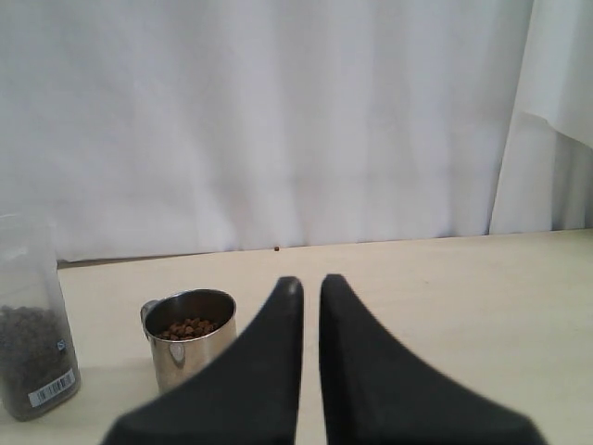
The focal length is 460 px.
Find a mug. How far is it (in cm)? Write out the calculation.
Location: (178, 359)
Opposite edges: (151, 347), (234, 325)
Span in the image = sqrt((234 - 151)^2 + (347 - 325)^2) = 86 px
Physical span: about 7.3 cm
Distance from the camera = focal length * physical span / span in the image = 460 * 7.3 / 86 = 39.0 cm
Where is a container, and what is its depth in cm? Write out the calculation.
Location: (40, 375)
Opposite edges: (40, 222), (40, 415)
Span in the image = 415 - 222 = 193 px
Physical span: about 17.4 cm
Distance from the camera = focal length * physical span / span in the image = 460 * 17.4 / 193 = 41.5 cm
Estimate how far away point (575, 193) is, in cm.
74.6
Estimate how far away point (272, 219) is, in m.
0.71
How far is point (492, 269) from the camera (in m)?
0.64
